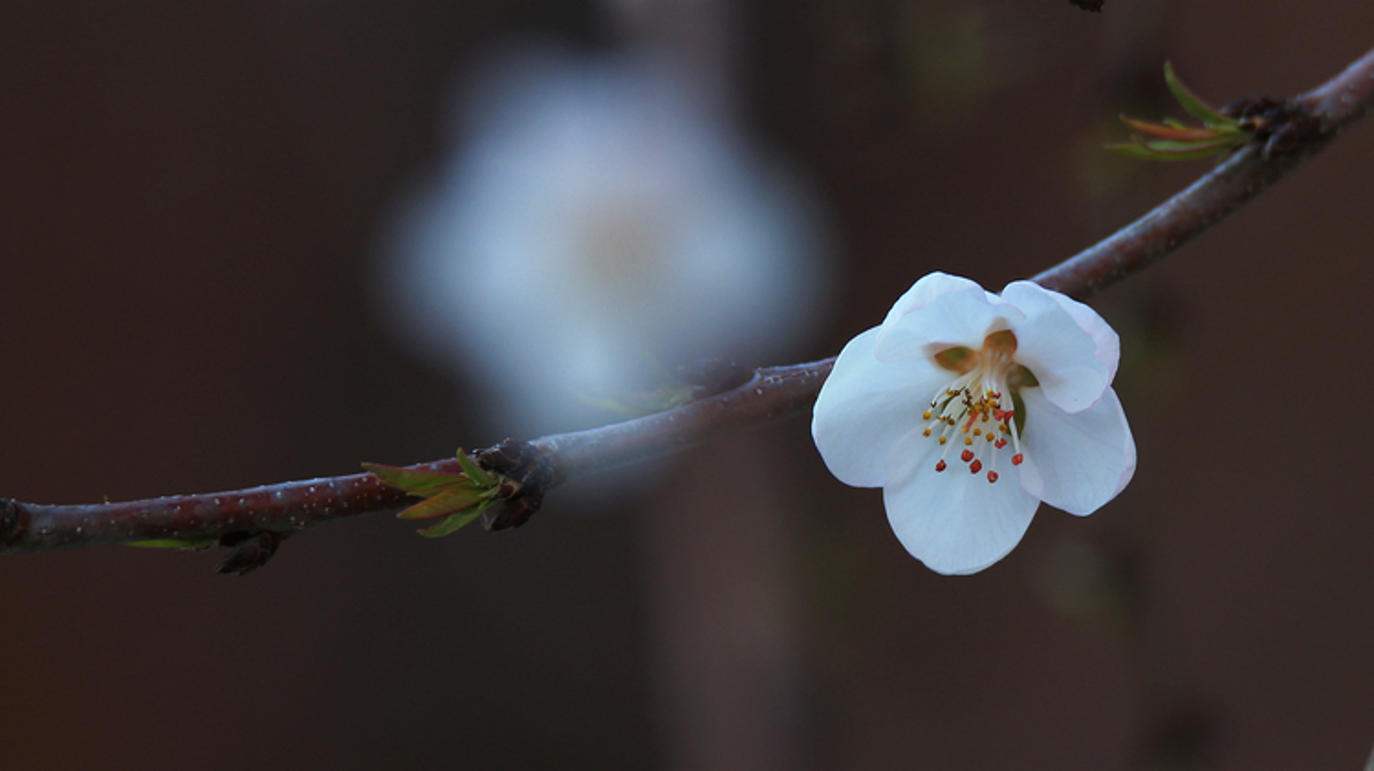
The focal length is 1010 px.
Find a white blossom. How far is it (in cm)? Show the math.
Position in the image: (977, 416)
Opposite edges: (816, 442), (1116, 398)
Size in the image = √((1116 - 816)² + (442 - 398)²) = 303 px
Real size ≈ 2.7 cm
Depth = focal length · real size / size in the image = 1010 · 2.7 / 303 = 9.0 cm
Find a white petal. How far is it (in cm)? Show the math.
Position in the image: (869, 409)
Opposite edges: (836, 477), (896, 361)
Size in the image = √((896 - 836)² + (477 - 361)²) = 131 px
Real size ≈ 1.2 cm
Depth = focal length · real size / size in the image = 1010 · 1.2 / 131 = 9.3 cm
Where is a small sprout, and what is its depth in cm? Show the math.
Position in the image: (444, 493)
Opposite edges: (363, 467), (508, 495)
Size in the image = √((508 - 363)² + (495 - 467)²) = 148 px
Real size ≈ 1.2 cm
Depth = focal length · real size / size in the image = 1010 · 1.2 / 148 = 8.2 cm
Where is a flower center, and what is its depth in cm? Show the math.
Position in the image: (979, 403)
Opposite edges: (970, 471), (993, 332)
Size in the image = √((993 - 970)² + (471 - 332)²) = 141 px
Real size ≈ 1.4 cm
Depth = focal length · real size / size in the image = 1010 · 1.4 / 141 = 10.0 cm
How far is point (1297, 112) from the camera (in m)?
0.097
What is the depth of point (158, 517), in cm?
7.8
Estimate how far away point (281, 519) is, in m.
0.080
